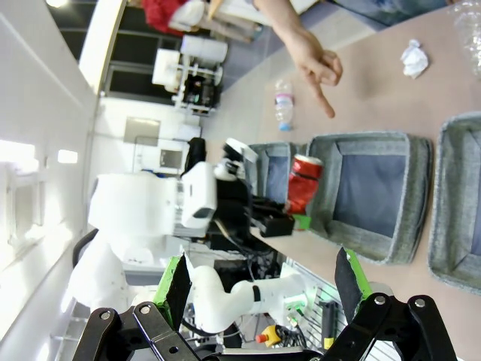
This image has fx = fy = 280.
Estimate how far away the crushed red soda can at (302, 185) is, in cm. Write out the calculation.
Physical size ≈ 4.9 cm
Edge pixels: (289, 182), (316, 189)
Apparent size = √((316 - 289)² + (189 - 182)²) = 28 px
Depth = focal length · physical size / apparent size = 280 · 4.9 / 28 = 49.0 cm
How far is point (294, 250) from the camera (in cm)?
78.3
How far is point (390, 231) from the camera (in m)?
0.464
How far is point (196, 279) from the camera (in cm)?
86.1
